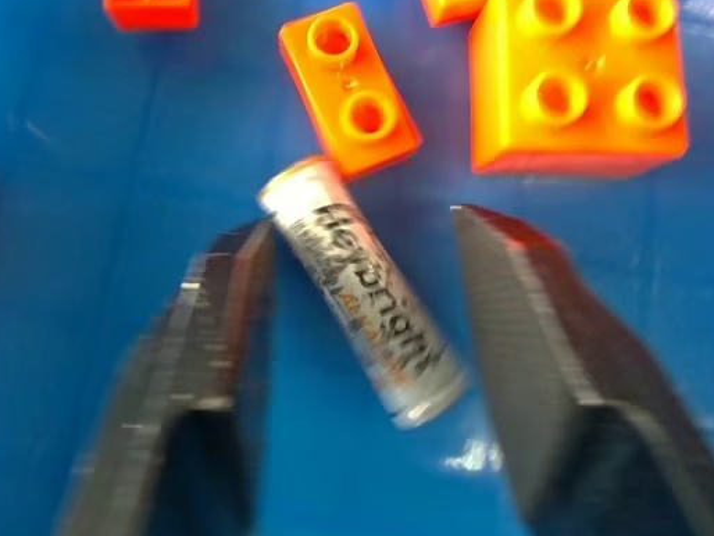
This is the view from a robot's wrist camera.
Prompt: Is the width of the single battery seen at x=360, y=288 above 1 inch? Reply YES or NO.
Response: NO

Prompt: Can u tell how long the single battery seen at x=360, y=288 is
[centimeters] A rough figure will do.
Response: The span of the single battery seen at x=360, y=288 along its longest direction is 5 centimeters.

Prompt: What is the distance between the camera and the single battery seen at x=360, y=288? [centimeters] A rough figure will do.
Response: The single battery seen at x=360, y=288 appears at a camera distance of 9 centimeters.

